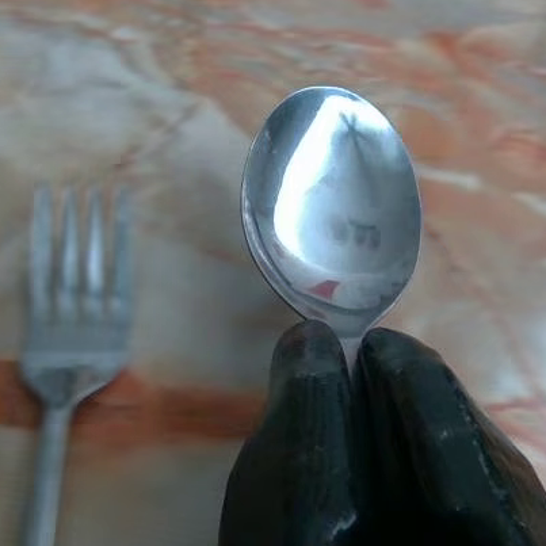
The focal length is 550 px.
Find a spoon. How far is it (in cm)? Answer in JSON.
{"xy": [331, 201], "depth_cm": 12.6}
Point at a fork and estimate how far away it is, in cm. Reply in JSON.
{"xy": [75, 350], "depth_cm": 11.6}
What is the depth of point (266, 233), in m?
0.125
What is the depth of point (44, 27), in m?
0.184
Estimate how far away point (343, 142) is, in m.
0.126
